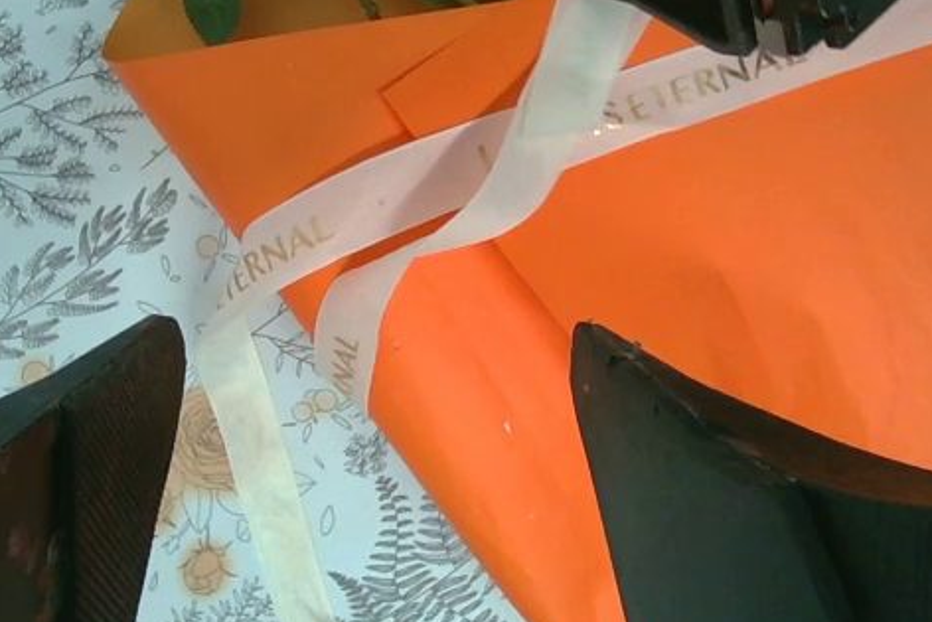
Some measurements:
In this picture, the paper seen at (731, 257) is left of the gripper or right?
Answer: right
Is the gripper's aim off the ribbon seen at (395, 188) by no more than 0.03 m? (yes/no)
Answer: no
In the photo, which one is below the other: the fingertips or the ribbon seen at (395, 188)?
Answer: the fingertips
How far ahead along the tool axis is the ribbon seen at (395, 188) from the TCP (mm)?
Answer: about 84 mm
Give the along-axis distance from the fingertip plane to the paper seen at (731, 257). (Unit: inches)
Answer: about 3.2 in
